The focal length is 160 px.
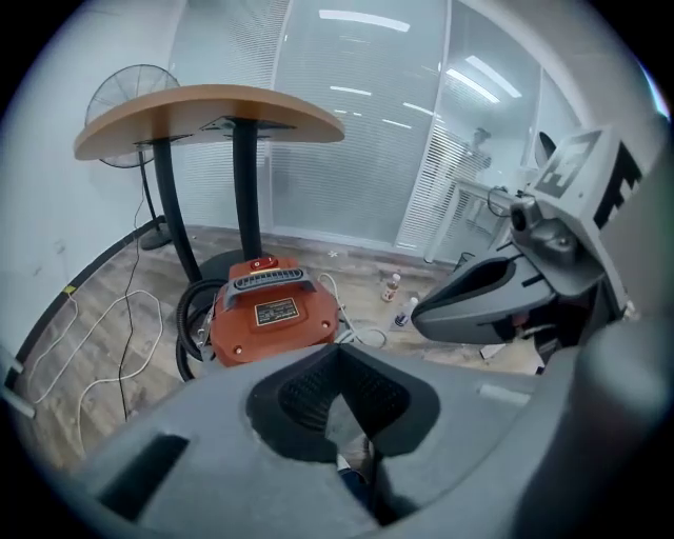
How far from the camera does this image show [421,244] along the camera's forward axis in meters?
1.336

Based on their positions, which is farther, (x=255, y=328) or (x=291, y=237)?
(x=291, y=237)

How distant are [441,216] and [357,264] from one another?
84.0 cm

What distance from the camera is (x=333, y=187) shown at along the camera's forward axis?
110.1 centimetres

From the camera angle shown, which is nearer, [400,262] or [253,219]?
[253,219]

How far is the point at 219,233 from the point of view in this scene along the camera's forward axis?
119.7cm

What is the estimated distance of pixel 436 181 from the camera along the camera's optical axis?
1008 millimetres

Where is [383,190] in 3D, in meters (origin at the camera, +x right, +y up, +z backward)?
(0.350, 0.560, -1.089)

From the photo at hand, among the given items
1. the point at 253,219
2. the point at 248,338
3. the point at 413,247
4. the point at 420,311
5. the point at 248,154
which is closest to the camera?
the point at 420,311

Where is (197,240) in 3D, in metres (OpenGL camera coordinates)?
(-1.151, 0.205, -1.059)

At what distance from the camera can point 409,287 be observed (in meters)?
1.015

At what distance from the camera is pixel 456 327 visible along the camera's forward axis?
87 mm

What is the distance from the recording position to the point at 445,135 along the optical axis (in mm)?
800

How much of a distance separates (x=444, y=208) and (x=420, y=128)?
649 mm

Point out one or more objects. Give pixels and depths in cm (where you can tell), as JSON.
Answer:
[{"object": "orange vacuum cleaner", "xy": [273, 313], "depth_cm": 21.7}, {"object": "black hose", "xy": [183, 319]}, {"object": "round wooden table", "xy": [211, 114]}, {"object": "fan", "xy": [126, 84]}]

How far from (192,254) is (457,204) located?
1803 millimetres

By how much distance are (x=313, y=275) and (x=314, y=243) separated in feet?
1.287

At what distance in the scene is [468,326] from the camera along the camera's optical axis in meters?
0.079
